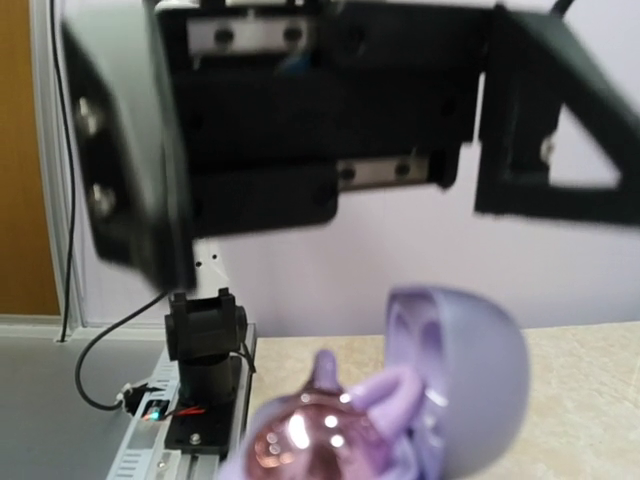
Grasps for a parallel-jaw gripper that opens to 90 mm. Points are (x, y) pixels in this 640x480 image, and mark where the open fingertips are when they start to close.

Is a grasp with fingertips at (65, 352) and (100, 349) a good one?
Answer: No

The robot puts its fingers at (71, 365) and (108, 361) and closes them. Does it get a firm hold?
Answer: Yes

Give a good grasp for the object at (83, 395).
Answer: [[70, 364], [110, 360]]

